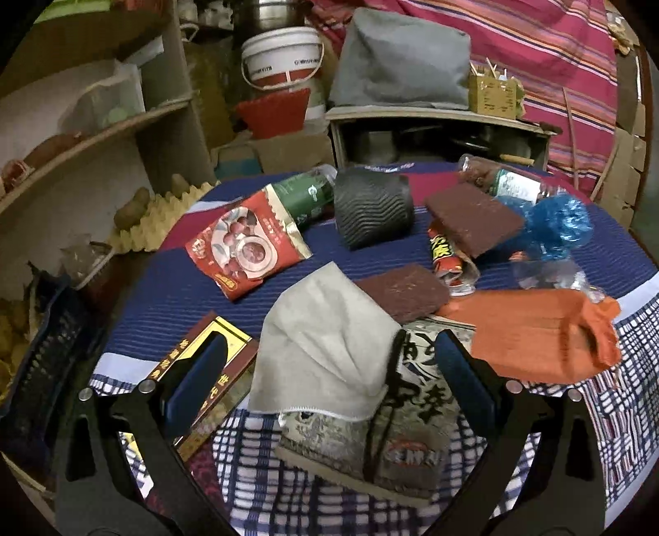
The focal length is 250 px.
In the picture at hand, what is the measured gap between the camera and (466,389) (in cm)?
7.4

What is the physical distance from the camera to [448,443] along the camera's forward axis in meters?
0.091

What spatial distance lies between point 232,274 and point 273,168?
0.501 m

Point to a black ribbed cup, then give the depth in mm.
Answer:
(371,210), 230 mm

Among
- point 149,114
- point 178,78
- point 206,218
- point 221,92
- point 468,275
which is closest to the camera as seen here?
point 468,275

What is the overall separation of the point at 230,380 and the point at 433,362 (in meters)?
0.120

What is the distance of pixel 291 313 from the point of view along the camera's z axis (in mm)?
138

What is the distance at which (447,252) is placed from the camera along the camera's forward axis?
7.62 inches

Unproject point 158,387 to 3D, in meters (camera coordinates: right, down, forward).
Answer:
(-0.056, 0.040, 0.062)

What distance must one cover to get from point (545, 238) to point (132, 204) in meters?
0.813

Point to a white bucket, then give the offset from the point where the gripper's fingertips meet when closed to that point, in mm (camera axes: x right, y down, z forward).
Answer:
(284, 58), offset (-150, -722, 513)

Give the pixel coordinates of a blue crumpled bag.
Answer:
(556,225)

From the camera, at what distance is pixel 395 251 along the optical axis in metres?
0.237

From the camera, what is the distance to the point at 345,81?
0.732m

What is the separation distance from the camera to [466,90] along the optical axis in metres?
0.581

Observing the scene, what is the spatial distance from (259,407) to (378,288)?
0.113 meters

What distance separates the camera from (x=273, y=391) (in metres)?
0.131

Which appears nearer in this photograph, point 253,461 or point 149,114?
point 253,461

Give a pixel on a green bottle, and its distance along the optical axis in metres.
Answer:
(305, 196), 0.263 metres

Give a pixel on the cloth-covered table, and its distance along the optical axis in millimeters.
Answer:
[255,289], 223 millimeters

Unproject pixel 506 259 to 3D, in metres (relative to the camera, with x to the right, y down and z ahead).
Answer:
(0.168, -0.004, 0.199)

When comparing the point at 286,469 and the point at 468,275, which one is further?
the point at 468,275

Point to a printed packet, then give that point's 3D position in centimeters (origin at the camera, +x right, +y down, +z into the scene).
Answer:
(396, 429), at (3.3, 8.2, 10.4)
